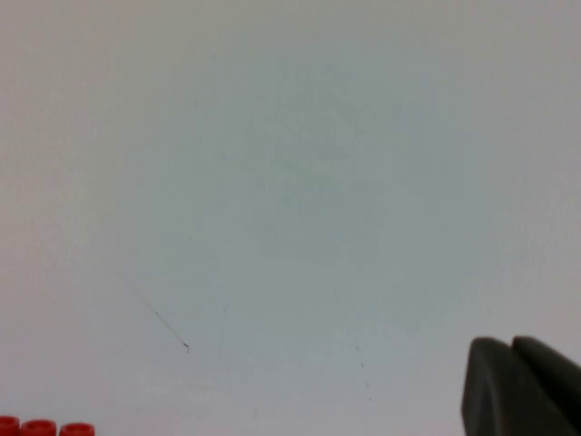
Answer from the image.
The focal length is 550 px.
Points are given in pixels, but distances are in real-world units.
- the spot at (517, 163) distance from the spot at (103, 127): 27.8 centimetres.
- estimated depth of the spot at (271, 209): 37.7 centimetres.
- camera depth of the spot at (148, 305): 39.2 centimetres.
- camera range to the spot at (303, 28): 35.8 centimetres.
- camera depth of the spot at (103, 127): 37.4 centimetres.
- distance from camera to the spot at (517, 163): 36.7 centimetres.
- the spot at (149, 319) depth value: 39.3 centimetres.
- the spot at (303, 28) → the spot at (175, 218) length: 15.3 centimetres.
